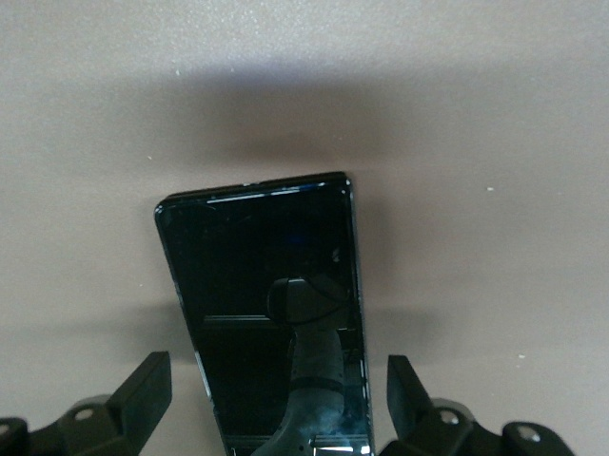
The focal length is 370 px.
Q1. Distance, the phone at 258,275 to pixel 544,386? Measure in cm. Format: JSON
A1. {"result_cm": 15.1}

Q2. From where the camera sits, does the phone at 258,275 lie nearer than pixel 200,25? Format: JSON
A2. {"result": false}

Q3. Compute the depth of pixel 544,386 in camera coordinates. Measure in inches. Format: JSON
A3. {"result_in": 7.0}

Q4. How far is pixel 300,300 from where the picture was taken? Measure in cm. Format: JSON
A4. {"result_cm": 14.5}

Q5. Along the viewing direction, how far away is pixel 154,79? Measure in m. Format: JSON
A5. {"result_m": 0.123}

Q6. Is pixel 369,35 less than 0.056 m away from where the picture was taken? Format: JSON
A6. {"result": false}

